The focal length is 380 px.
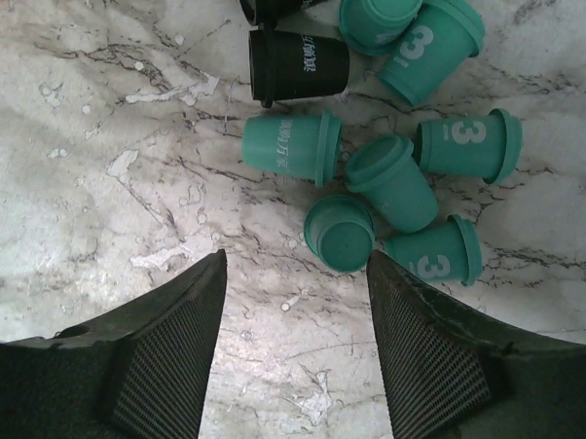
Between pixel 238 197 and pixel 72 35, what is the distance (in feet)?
0.369

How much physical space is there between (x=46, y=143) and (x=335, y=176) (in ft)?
0.486

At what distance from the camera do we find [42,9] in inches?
7.27

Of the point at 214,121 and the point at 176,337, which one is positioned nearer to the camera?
the point at 176,337

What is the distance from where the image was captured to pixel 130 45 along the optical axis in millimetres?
188

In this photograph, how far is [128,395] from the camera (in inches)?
2.70

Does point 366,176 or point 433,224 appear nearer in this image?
point 366,176

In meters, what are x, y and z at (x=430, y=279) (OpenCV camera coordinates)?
(0.067, 0.029, 0.185)

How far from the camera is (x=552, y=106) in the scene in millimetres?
199

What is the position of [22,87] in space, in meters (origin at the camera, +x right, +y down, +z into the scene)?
(-0.134, -0.065, 0.190)

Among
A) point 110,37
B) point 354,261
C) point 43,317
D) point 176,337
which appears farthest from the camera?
point 43,317

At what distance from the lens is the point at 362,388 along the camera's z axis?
222 millimetres

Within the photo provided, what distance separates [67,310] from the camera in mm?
208

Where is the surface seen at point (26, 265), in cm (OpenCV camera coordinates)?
(-14.1, 2.4, 20.4)

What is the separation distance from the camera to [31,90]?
0.625ft

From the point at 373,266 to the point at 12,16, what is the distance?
20.5 centimetres

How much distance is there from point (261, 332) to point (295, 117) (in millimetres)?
118

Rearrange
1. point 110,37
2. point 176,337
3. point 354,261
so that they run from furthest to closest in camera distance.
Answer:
point 110,37
point 354,261
point 176,337

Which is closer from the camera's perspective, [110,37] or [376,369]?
[110,37]

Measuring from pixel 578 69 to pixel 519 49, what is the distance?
0.035 metres

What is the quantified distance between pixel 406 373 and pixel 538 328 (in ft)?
0.576

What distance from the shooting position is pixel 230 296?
8.27 inches

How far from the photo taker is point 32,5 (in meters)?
0.184
